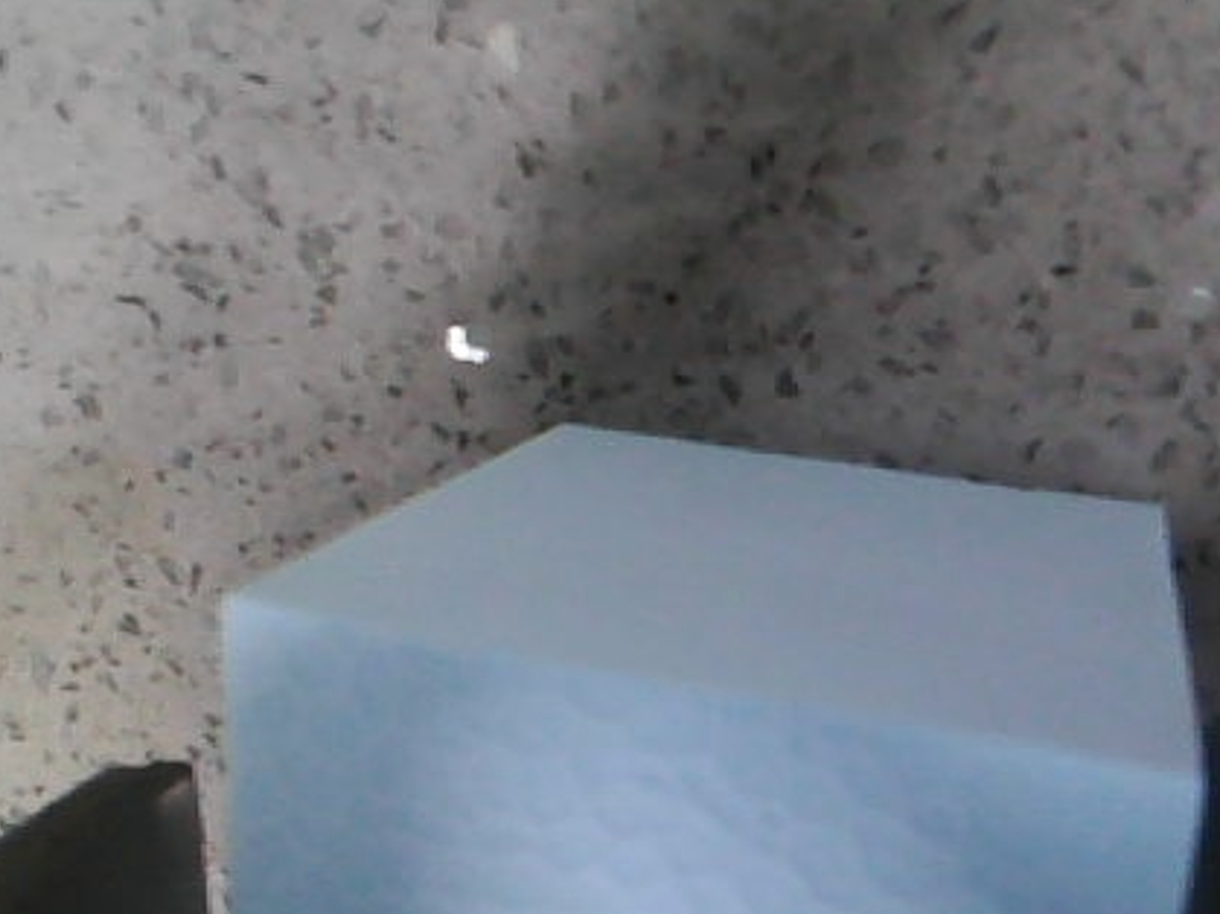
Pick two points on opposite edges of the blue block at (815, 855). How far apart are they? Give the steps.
Real size ≈ 6.0 cm
Edges: (231, 855), (1189, 855)
Apparent size = 1189 − 231 = 958 px
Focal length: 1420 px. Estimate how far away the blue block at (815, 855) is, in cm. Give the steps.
Depth = focal length × real size ÷ apparent size = 1420 × 6.0 ÷ 958 = 8.9 cm
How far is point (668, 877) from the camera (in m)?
0.086
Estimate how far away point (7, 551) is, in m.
0.172
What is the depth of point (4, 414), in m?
0.168
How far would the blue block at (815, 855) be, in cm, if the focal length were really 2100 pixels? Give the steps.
Depth = focal length × real size ÷ apparent size = 2100 × 6.0 ÷ 958 = 13.2 cm
